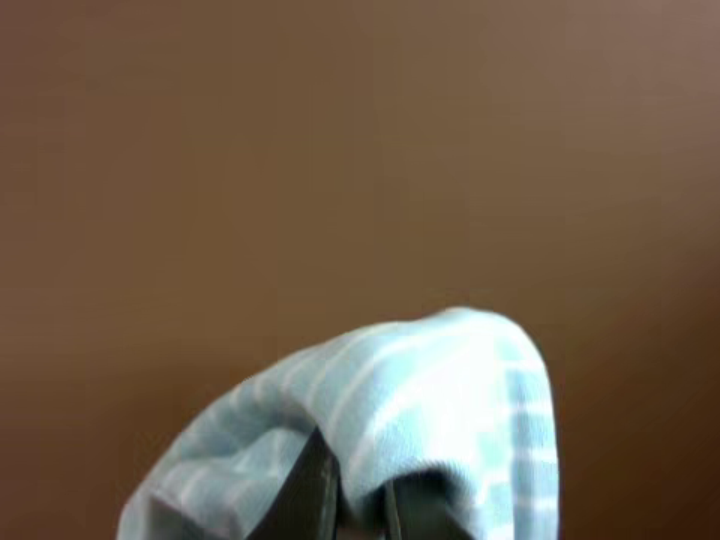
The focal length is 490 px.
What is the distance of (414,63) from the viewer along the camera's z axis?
0.18m

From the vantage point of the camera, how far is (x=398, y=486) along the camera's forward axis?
0.07 m

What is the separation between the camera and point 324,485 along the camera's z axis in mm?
68

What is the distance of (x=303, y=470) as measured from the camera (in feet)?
0.24
